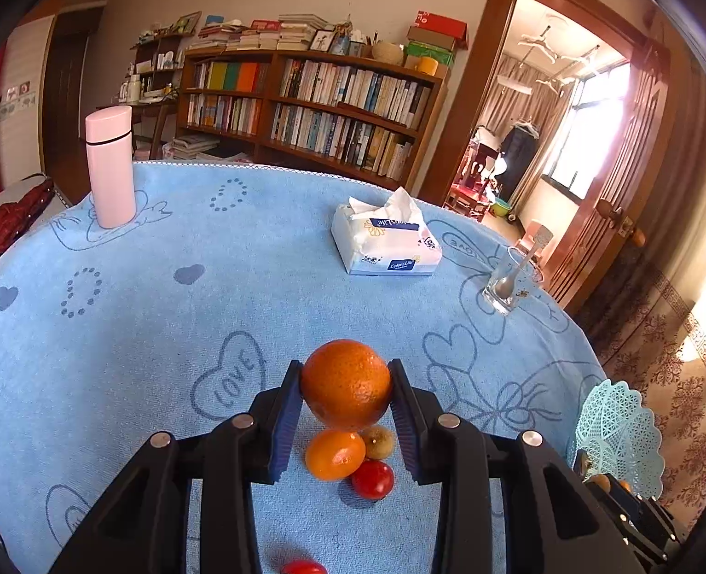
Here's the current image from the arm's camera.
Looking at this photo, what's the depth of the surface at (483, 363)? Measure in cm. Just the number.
28.0
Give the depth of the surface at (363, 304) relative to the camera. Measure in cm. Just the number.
29.5
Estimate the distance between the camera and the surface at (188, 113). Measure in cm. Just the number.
141.1
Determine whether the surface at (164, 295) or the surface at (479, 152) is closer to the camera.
surface at (164, 295)
